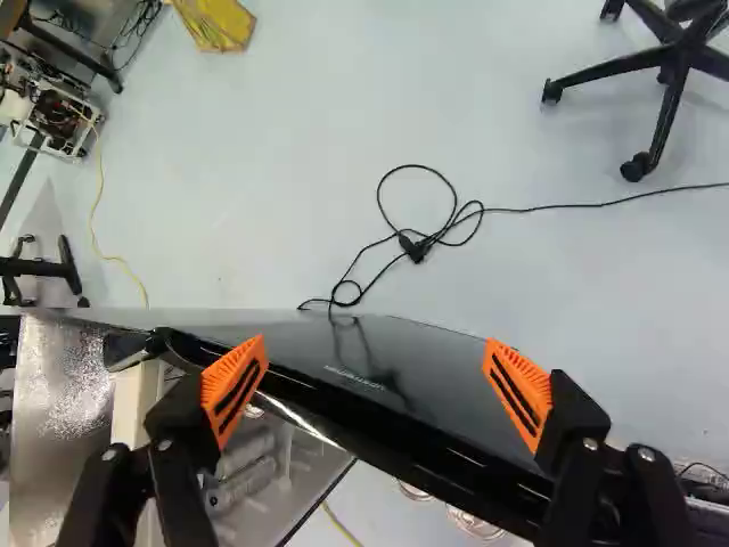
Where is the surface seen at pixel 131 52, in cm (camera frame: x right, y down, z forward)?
(-188.5, -178.4, 201.5)

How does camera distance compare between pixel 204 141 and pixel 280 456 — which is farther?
pixel 204 141

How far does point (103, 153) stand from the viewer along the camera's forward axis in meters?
2.004

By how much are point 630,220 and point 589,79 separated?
442mm

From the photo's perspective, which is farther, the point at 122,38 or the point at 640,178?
the point at 122,38

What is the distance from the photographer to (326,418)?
0.228 metres

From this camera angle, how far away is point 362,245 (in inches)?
44.46

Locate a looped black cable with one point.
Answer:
(417, 244)

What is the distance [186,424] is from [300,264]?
1.169m

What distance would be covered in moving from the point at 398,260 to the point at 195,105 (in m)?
1.638

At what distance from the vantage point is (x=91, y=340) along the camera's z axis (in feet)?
1.194

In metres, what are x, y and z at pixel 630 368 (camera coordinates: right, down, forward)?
(0.734, 0.245, 0.769)

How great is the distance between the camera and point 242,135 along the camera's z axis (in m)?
1.450

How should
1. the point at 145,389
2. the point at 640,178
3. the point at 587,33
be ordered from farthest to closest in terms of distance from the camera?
the point at 587,33
the point at 640,178
the point at 145,389

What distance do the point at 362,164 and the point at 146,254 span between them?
1510mm

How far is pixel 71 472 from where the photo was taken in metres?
0.361

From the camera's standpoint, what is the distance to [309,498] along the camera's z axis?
2.152 ft

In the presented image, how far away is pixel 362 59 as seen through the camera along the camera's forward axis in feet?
3.970
